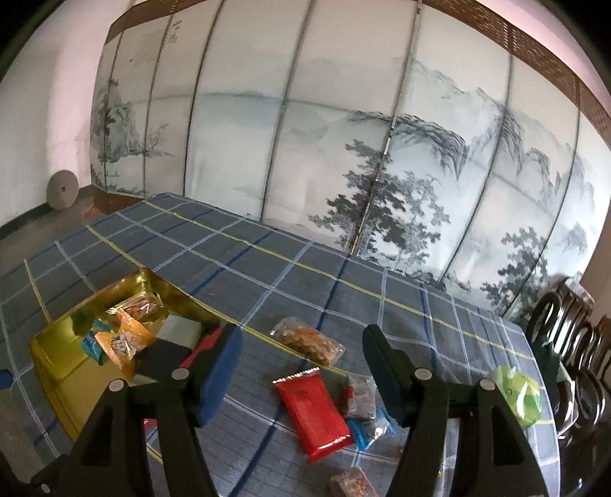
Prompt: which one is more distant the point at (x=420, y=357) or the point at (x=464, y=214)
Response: the point at (x=464, y=214)

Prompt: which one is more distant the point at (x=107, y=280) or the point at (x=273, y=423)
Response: the point at (x=107, y=280)

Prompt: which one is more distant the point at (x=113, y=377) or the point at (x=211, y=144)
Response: the point at (x=211, y=144)

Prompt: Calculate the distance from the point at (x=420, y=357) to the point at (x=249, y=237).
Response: 45.5 centimetres

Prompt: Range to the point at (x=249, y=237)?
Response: 56.2 centimetres

